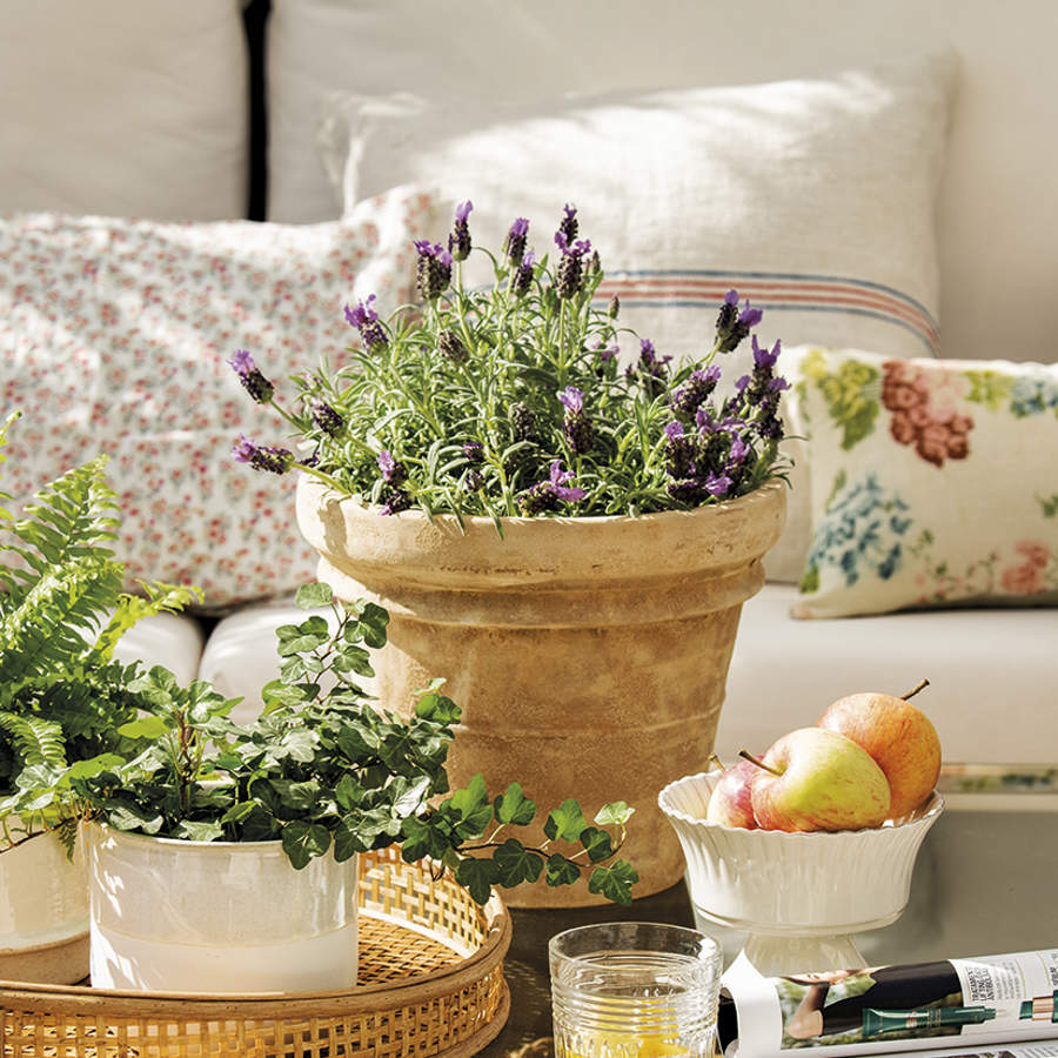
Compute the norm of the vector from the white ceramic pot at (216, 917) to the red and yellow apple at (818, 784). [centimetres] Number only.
32.6
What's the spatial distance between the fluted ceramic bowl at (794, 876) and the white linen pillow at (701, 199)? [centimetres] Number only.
127.7
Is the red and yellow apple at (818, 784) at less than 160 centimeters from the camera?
Yes
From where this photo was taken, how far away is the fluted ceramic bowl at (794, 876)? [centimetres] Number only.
114.5
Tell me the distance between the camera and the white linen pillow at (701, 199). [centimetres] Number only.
230.8
